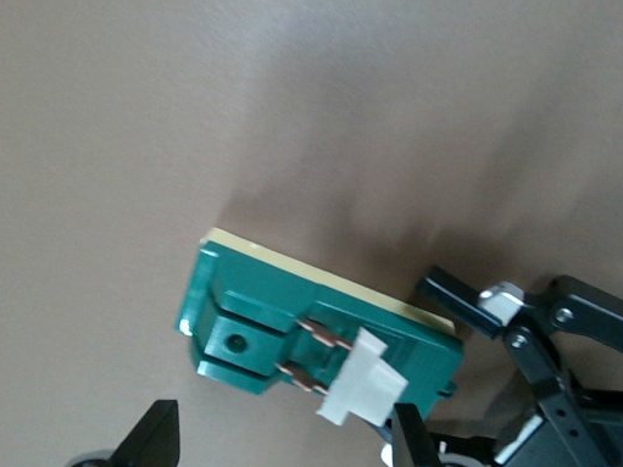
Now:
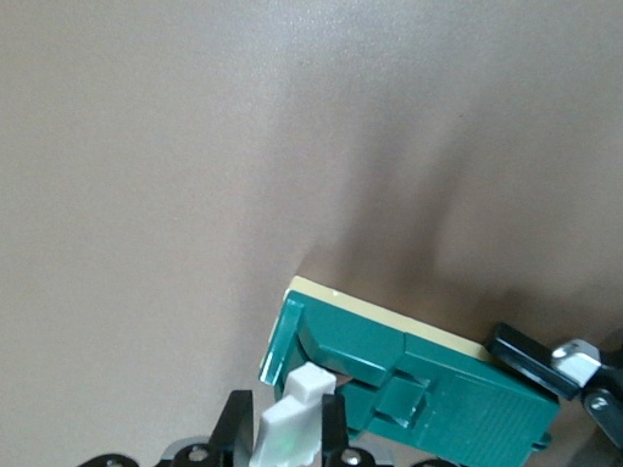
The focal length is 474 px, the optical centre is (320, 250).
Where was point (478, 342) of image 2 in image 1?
[403, 296]
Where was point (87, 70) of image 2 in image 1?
[6, 8]
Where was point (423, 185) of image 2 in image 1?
[349, 140]
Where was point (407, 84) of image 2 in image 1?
[333, 36]
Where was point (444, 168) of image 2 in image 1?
[369, 123]
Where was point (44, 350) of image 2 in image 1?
out of view
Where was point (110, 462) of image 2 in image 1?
on the gripper
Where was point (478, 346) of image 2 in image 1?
[401, 300]
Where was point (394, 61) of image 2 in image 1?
[320, 12]
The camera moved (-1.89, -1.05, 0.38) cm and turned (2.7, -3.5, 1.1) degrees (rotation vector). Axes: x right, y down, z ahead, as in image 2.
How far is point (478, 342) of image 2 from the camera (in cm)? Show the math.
Match in image 1: (403, 296)
Lens distortion: small
Corrected for the turn = (403, 296) rotated by (-2.7, 3.5, -1.1) degrees = (435, 317)
Disparity in x = 435 - 478 = -43 px
Pixels from centre = 435 - 320 = 115 px
Depth = (focal length × move right - pixels from centre × move ahead) / disparity = (474 × (-1.89) - 115 × 0.38) / (-43) = (-895.86 - 43.7) / (-43) = -939.56 / (-43) = 21.9 cm
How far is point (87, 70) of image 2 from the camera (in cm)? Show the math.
Match in image 1: (6, 8)
Lens distortion: small
Corrected for the turn = (6, 8) rotated by (-2.7, 3.5, -1.1) degrees = (48, 49)
Disparity in x = 48 - 87 = -39 px
Pixels from centre = 48 - 320 = -272 px
Depth = (focal length × move right - pixels from centre × move ahead) / disparity = (474 × (-1.89) - (-272) × 0.38) / (-39) = (-895.86 - (-103.36)) / (-39) = -792.5 / (-39) = 20.3 cm
